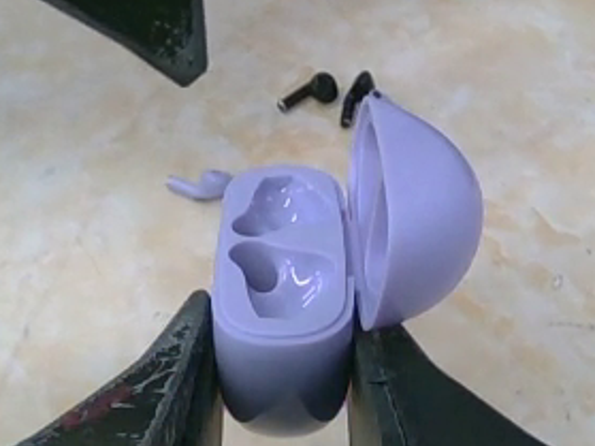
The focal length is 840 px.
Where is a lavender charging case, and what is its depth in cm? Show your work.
Pixel: (314, 259)
Edges: (218, 368), (438, 133)
Span in the image = √((438 - 218)² + (368 - 133)²) = 322 px
Real span ≈ 4.6 cm
Distance = focal length · real span / span in the image = 840 · 4.6 / 322 = 12.0 cm
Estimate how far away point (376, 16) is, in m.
0.489
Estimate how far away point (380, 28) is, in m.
0.481
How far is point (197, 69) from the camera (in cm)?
28.8
